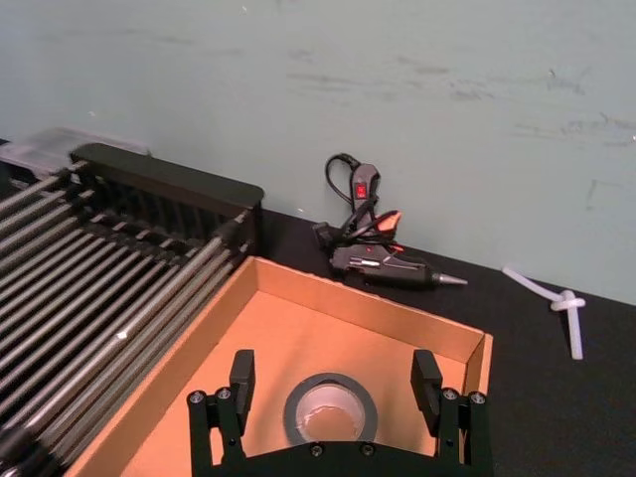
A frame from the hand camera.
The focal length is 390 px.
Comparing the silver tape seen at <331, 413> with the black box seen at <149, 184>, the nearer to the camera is the silver tape.
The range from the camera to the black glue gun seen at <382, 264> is 355 millimeters.
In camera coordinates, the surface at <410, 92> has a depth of 315 millimeters.
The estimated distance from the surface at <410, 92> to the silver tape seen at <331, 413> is 253 millimeters.
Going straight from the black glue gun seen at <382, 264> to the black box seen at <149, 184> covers 223 millimeters.
